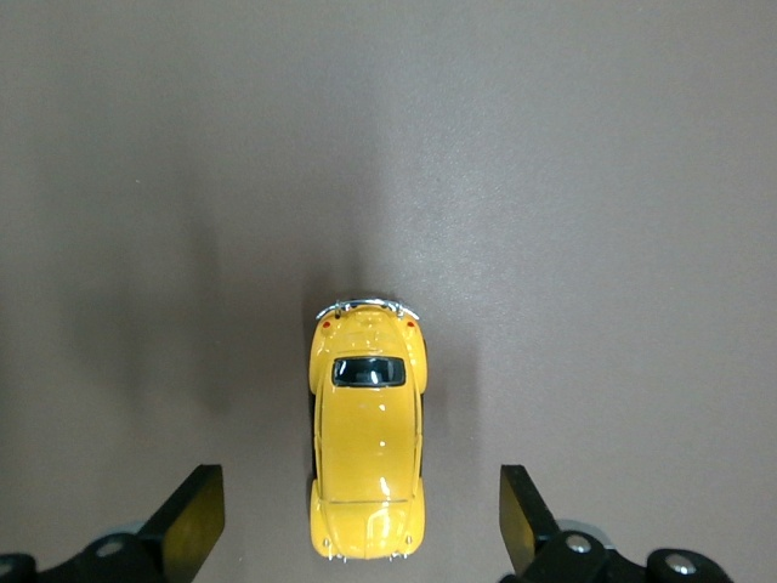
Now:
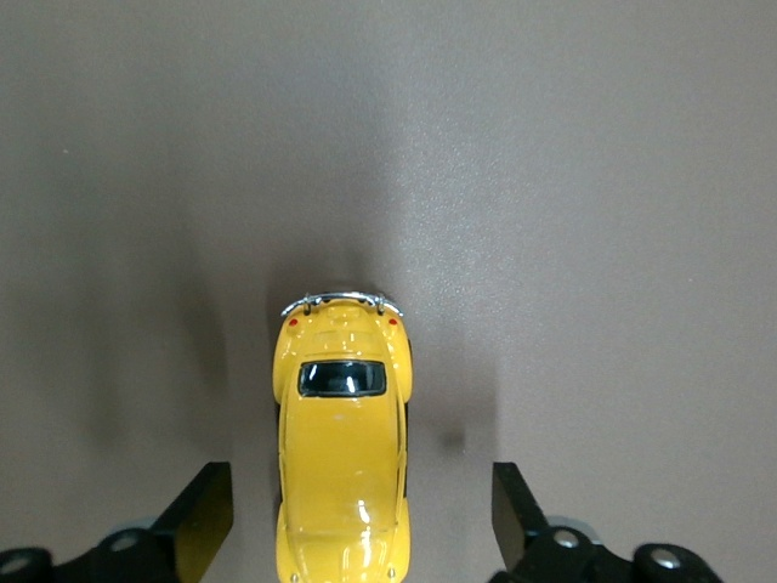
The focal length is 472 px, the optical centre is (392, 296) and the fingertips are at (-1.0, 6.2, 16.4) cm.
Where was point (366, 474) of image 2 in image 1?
[387, 455]
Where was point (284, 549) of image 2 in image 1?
[318, 518]
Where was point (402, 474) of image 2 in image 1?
[418, 455]
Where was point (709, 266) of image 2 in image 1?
[690, 275]
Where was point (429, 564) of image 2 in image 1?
[440, 536]
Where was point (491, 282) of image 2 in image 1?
[495, 290]
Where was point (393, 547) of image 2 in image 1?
[410, 518]
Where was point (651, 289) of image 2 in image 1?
[637, 296]
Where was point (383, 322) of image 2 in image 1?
[402, 324]
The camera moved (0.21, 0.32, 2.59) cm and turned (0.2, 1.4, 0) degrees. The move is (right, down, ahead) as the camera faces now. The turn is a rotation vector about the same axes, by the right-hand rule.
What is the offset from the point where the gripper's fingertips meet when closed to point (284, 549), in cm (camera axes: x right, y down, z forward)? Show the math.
Match in image 1: (318, 518)
Lens distortion: small
Corrected for the turn = (318, 518) rotated by (-0.2, -1.4, 0) degrees = (306, 521)
Disparity in y = 521 - 549 = -28 px
Pixels from centre = 521 - 296 = 225 px
Depth = (focal length × move down - pixels from centre × move ahead) / disparity = (472 × 0.32 - 225 × 2.59) / (-28) = (151.04 - 582.75) / (-28) = -431.71 / (-28) = 15.4 cm
Right of the camera = (x - centre x) × depth / focal length = (284 - 392) × 15.4 / 472 = -3.5 cm
Down from the camera = (y - centre y) × depth / focal length = (549 - 296) × 15.4 / 472 = 8.3 cm
From the fingertips = (right, down, depth) - fingertips = (-3.5, 8.3, 15.4) - (-1.0, 6.2, 16.4) = (-2.5, 2.1, -1.0) cm
Would the fingertips close on that exact spot? no
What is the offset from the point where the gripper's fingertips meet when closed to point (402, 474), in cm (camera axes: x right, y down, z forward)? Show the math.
Match in image 1: (418, 455)
Lens distortion: small
Corrected for the turn = (418, 455) rotated by (-0.2, -1.4, 0) degrees = (406, 457)
Disparity in y = 457 - 474 = -17 px
Pixels from centre = 457 - 296 = 161 px
Depth = (focal length × move down - pixels from centre × move ahead) / disparity = (472 × 0.32 - 161 × 2.59) / (-17) = (151.04 - 416.99) / (-17) = -265.95 / (-17) = 15.6 cm
Right of the camera = (x - centre x) × depth / focal length = (402 - 392) × 15.6 / 472 = 0.3 cm
Down from the camera = (y - centre y) × depth / focal length = (474 - 296) × 15.6 / 472 = 5.9 cm
From the fingertips = (right, down, depth) - fingertips = (0.3, 5.9, 15.6) - (-1.0, 6.2, 16.4) = (1.3, -0.3, -0.8) cm
Would the fingertips close on that exact spot? yes
